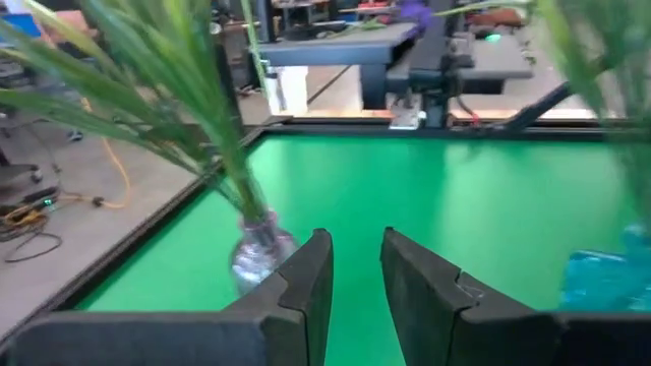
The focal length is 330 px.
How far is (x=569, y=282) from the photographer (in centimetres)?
23.5

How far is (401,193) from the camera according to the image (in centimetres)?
48.8

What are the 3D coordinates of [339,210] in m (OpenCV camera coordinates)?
(0.015, 0.035, 0.467)

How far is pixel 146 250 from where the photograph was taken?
0.433m

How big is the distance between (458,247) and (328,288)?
1.080ft

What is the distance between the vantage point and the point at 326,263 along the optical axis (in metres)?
0.081

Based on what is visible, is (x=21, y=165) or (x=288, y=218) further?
(x=21, y=165)

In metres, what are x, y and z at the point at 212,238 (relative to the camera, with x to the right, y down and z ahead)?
(-0.156, 0.070, 0.441)

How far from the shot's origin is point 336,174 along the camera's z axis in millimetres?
557

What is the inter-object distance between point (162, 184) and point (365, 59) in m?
2.001

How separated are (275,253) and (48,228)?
2.471m

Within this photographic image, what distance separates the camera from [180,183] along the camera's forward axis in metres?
2.368

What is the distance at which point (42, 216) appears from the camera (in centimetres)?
215.3

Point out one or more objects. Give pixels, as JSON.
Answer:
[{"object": "clear vase", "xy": [258, 249]}]

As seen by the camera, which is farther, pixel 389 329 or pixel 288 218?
pixel 288 218

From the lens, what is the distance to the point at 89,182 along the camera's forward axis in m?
2.514

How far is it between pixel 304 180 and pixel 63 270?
1794 mm

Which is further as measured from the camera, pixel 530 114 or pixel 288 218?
pixel 530 114
